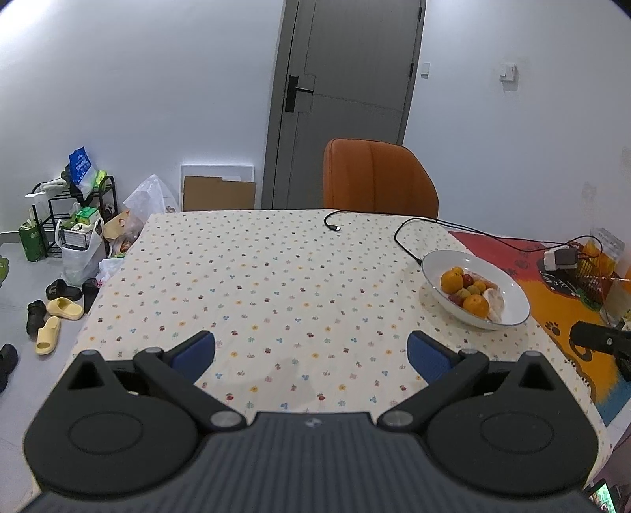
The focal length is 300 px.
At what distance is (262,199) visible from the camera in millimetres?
1766

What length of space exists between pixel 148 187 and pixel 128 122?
446mm

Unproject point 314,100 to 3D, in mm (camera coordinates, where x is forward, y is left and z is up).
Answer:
(1511, -12, 942)

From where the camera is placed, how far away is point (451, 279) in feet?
1.379

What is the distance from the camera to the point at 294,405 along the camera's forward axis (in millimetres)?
248

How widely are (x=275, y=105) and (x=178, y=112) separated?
0.564 m

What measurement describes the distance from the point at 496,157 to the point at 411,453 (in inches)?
51.69

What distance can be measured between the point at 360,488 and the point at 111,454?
4.9 centimetres

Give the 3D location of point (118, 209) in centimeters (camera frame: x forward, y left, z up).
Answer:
(156.7, 124.6, 34.9)

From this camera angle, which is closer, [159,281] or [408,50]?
[159,281]

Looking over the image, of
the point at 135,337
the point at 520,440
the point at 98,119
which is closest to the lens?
the point at 520,440

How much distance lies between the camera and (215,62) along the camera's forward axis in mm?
1279

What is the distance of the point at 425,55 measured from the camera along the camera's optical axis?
1363 mm

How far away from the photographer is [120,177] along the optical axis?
1.474m

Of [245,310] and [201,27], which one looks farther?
[201,27]

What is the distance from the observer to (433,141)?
4.708 feet

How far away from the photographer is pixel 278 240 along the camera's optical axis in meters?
0.510

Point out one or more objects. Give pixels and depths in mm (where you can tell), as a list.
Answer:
- basket (595, 272)
- orange chair (378, 177): 839 mm
